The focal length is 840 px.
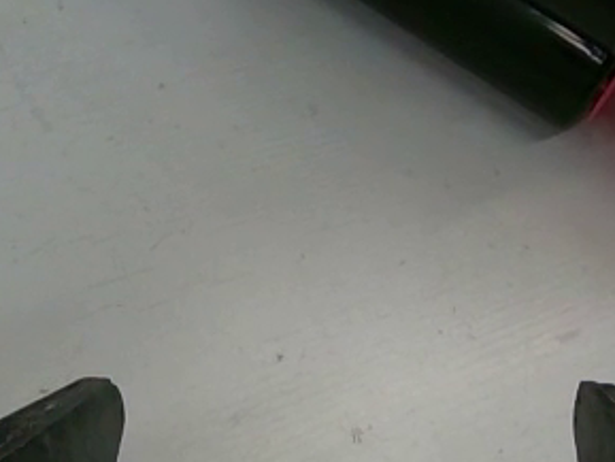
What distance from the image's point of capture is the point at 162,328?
0.349 meters

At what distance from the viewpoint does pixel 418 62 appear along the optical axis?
1.328ft

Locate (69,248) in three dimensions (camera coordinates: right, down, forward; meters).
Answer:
(-0.100, 0.008, 0.361)

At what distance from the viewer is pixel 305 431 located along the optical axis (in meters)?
0.334

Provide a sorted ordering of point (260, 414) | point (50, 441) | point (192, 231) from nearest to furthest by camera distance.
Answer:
point (50, 441) < point (260, 414) < point (192, 231)

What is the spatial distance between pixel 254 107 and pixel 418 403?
0.503ft

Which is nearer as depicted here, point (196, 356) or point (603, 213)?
point (196, 356)

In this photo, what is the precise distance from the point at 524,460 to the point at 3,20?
0.999 ft

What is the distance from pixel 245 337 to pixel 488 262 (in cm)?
11.1

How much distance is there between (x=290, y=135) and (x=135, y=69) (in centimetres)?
7.7

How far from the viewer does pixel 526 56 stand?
1.153 ft

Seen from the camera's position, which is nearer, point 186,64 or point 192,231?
point 192,231

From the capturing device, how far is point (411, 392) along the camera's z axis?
1.123ft

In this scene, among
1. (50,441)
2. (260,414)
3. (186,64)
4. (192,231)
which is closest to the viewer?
(50,441)

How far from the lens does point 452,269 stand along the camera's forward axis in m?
0.365

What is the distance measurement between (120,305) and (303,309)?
0.076 m

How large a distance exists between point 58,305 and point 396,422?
5.80 inches

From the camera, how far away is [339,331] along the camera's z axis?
0.352 m

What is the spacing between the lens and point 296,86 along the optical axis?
39.6 centimetres

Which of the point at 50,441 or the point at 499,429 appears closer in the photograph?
the point at 50,441

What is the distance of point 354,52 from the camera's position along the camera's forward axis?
1.331 ft

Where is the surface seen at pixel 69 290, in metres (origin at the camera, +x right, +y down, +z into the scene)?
(-0.098, 0.025, 0.353)

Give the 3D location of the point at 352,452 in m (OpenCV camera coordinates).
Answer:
(0.018, 0.090, 0.332)
